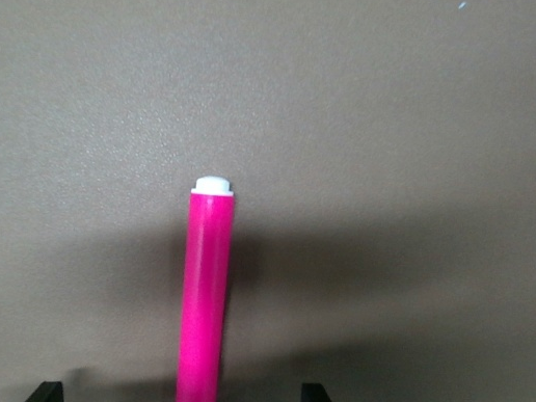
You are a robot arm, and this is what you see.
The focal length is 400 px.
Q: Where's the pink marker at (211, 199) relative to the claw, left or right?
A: right
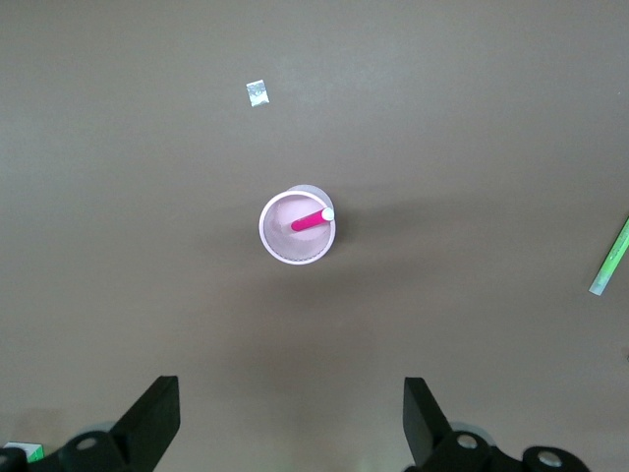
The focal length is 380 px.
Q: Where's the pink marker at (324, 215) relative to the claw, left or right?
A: right
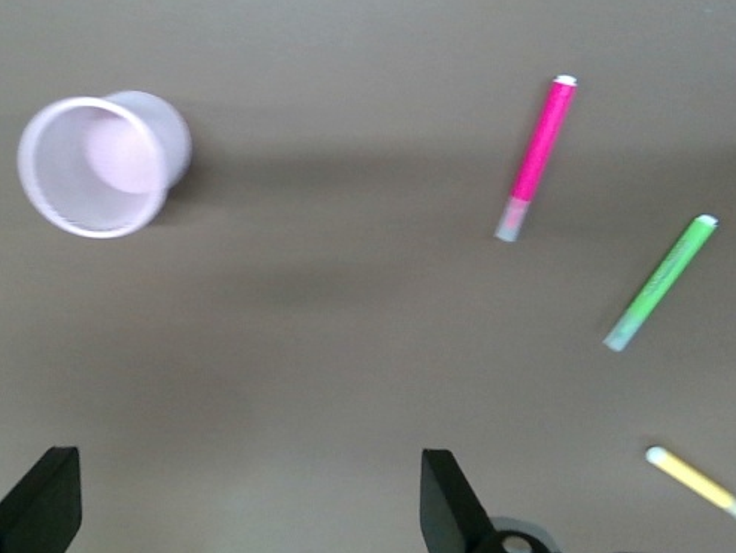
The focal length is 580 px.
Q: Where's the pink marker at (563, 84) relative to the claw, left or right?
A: right
